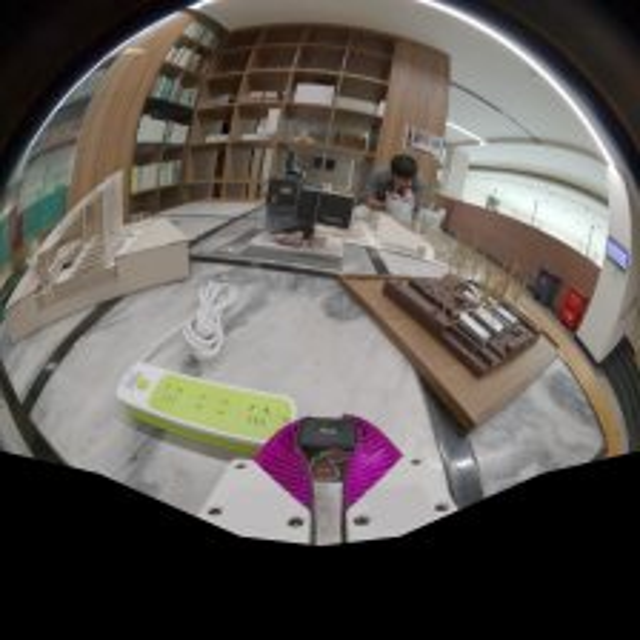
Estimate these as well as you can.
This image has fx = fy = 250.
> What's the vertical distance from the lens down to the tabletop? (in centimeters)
23.0 cm
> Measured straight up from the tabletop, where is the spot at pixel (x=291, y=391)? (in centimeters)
0.0 cm
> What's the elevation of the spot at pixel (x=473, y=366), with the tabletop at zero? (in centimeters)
1.7 cm
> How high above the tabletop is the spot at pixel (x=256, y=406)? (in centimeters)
3.1 cm
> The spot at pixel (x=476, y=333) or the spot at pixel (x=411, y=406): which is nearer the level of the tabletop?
The spot at pixel (x=411, y=406)
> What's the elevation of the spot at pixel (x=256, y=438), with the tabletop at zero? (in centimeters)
3.1 cm
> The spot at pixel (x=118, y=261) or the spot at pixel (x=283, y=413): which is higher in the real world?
The spot at pixel (x=118, y=261)
